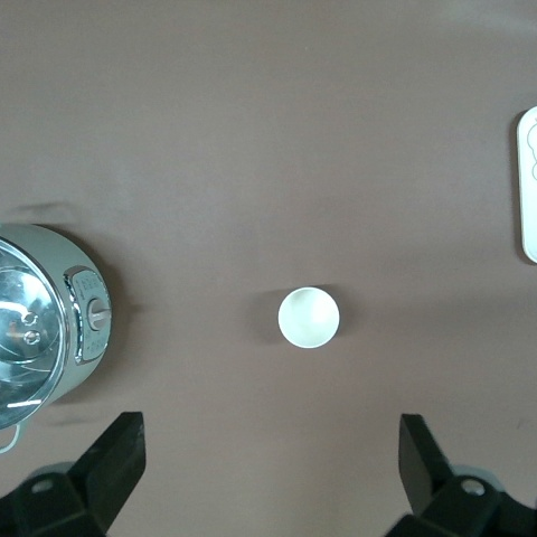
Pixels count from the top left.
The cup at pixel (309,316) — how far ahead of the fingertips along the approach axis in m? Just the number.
0.391
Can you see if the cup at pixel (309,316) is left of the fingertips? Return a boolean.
false
